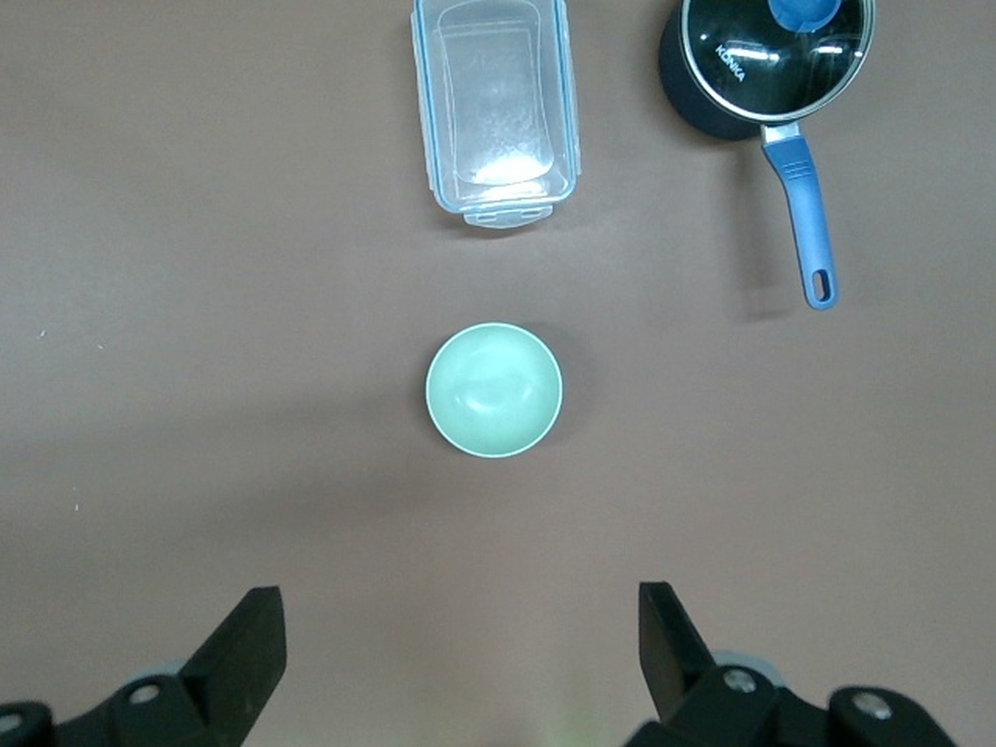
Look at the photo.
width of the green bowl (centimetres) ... 13.8
